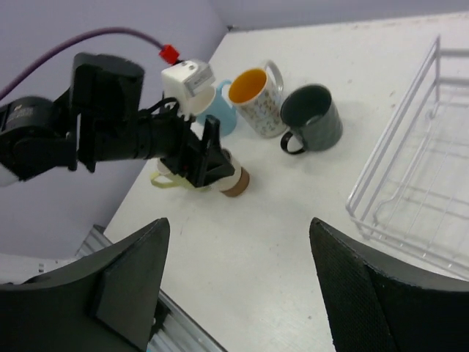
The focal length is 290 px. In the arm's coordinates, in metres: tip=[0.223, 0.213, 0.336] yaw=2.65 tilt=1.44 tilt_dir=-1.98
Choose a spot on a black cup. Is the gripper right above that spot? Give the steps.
Black cup: pixel (308, 110)
Spot straight below the gripper: (364, 299)
Gap right in the picture ≈ -0.026 m
Gap up in the picture ≈ 0.330 m
Picture right, in the arm's axes = (cos(yaw), sin(yaw)) = (cos(2.65), sin(2.65)) = (-0.882, 0.472)
Picture up, in the arm's axes = (-sin(yaw), cos(yaw)) = (-0.472, -0.882)
Move = gap right × picture right + gap up × picture up = -0.026 × (-0.882, 0.472) + 0.330 × (-0.472, -0.882) = (-0.133, -0.303) m
Target = tip + move = (0.223, 0.213) + (-0.133, -0.303) = (0.090, -0.090) m
Length of the move = √((-0.133)² + (-0.303)²) = 0.331 m
Lined up (within 0.02 m)? 0.331 ≥ 0.02, so no
